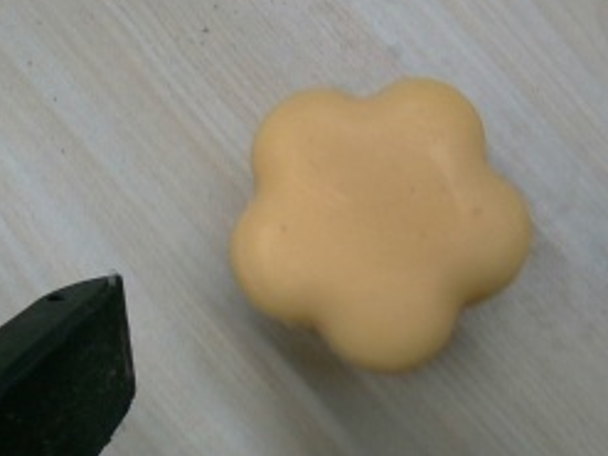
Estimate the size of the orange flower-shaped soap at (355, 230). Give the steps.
True size ≈ 6.2 cm
Endpoints: (268, 315), (477, 113)
Size in the image = √((477 − 268)² + (315 − 113)²) = 291 px
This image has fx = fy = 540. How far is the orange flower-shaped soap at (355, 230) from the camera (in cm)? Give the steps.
Depth = focal length × true size ÷ size in the image = 540 × 6.2 ÷ 291 = 11.5 cm
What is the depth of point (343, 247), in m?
0.107
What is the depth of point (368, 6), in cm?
15.1
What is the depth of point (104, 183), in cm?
14.4
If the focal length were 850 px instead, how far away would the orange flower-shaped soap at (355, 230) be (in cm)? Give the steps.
Depth = focal length × true size ÷ size in the image = 850 × 6.2 ÷ 291 = 18.1 cm
